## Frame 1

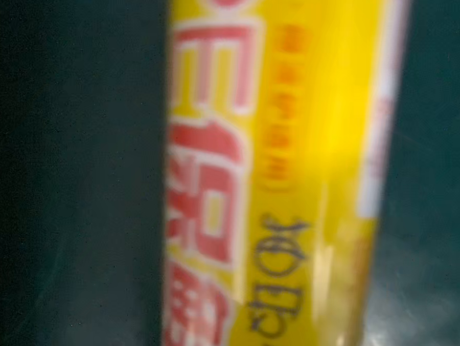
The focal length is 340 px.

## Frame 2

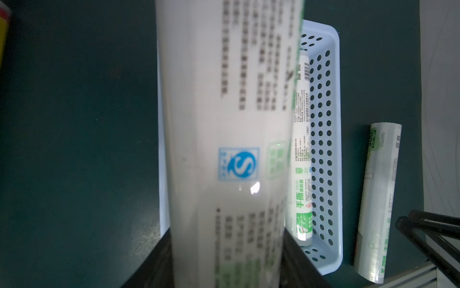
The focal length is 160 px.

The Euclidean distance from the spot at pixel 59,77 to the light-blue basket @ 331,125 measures 381 mm.
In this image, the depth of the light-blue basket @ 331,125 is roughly 242 mm.
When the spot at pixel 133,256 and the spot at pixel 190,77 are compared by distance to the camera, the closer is the spot at pixel 190,77.
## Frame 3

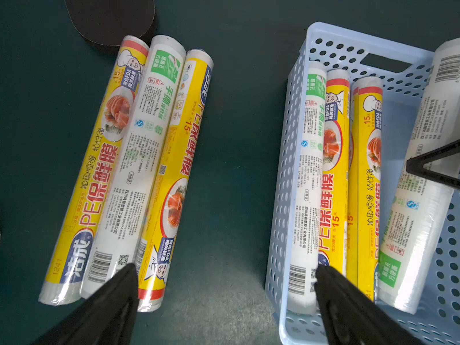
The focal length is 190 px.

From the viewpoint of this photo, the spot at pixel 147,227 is 219 mm away.
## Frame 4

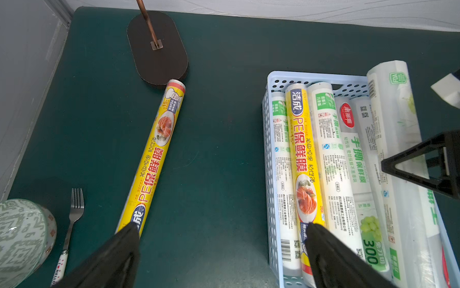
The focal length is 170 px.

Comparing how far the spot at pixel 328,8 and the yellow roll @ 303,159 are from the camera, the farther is the spot at pixel 328,8.
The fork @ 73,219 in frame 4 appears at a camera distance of 305 mm.
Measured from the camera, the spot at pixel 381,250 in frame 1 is 86 mm away.
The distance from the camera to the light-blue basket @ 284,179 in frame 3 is 235 mm.
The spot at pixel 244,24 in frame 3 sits 313 mm from the camera.
